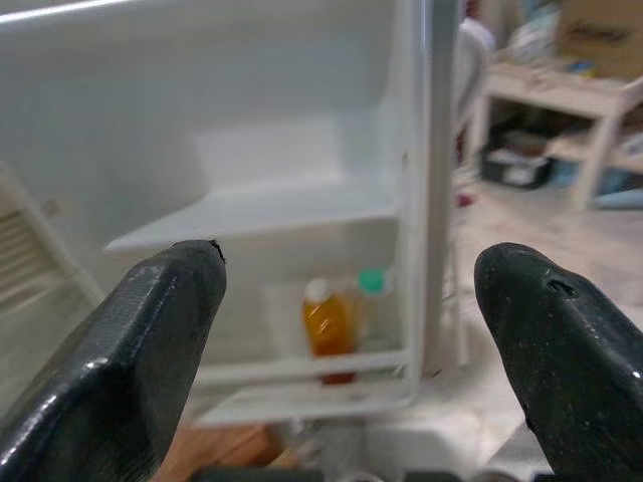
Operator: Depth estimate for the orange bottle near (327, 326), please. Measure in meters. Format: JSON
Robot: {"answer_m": 0.524}
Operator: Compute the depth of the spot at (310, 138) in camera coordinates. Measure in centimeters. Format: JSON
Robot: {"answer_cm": 40.9}
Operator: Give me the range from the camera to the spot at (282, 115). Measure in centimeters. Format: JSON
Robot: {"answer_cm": 39.4}
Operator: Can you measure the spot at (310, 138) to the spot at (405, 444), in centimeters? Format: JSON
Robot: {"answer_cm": 66.9}
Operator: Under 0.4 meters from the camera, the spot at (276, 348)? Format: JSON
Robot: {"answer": false}
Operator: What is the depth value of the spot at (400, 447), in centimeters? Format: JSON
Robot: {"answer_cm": 80.4}
